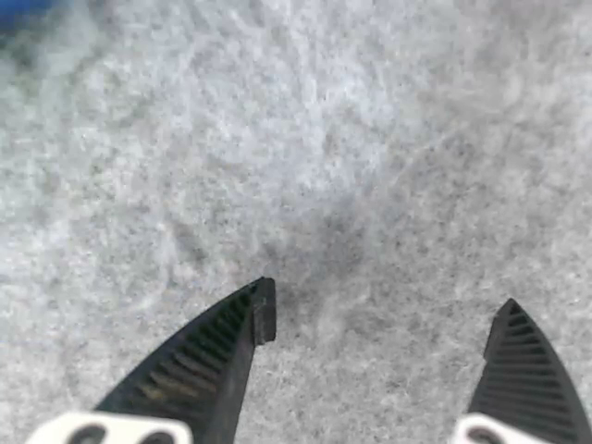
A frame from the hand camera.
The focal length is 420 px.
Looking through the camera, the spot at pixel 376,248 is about 126 mm away.
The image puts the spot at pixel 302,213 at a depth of 122 mm.
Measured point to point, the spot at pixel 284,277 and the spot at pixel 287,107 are 49 mm apart.
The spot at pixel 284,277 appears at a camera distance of 125 mm.
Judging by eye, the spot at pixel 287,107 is 115 mm from the camera.
